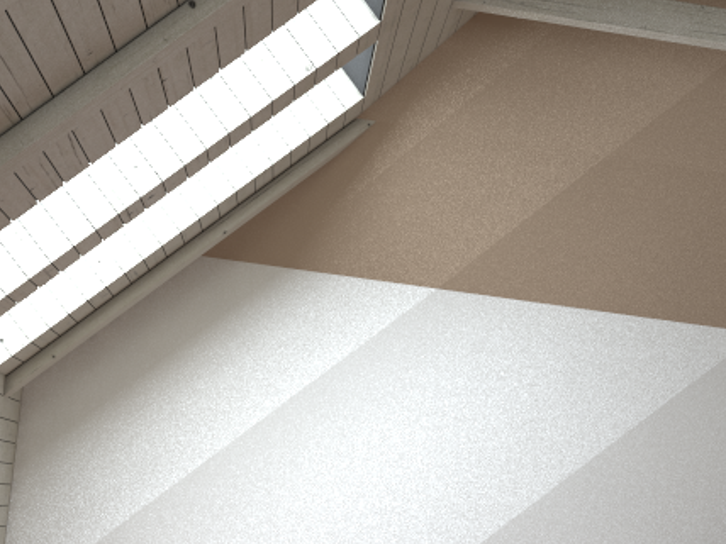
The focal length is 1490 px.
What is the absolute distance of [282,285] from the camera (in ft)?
15.0

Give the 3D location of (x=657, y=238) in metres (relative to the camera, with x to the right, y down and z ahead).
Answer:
(0.87, -0.10, 4.48)

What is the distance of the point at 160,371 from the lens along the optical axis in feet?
14.8

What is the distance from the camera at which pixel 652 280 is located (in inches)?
179

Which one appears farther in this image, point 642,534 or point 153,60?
point 642,534

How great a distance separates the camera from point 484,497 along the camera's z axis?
450 cm

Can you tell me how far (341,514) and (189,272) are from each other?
0.85m

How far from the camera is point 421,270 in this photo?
4.56 metres

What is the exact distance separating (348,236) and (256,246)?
275 mm

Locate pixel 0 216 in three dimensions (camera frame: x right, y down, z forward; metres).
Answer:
(-0.66, -0.10, 2.83)

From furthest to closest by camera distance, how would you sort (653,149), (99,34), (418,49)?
1. (653,149)
2. (418,49)
3. (99,34)

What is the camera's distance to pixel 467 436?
452 cm

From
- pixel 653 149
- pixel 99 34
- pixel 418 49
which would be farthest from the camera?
pixel 653 149

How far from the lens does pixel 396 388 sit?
4532mm

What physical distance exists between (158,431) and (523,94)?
1440 millimetres

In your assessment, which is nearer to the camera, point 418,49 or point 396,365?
point 418,49

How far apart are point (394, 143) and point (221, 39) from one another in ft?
5.25

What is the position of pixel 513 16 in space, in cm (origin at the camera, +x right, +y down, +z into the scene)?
(38, -63, 390)

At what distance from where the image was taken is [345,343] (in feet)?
14.9

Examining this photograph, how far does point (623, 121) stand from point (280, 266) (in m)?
1.09

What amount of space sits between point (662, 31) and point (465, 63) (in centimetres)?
61

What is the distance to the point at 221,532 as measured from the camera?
444 cm

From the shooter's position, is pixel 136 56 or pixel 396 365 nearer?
pixel 136 56
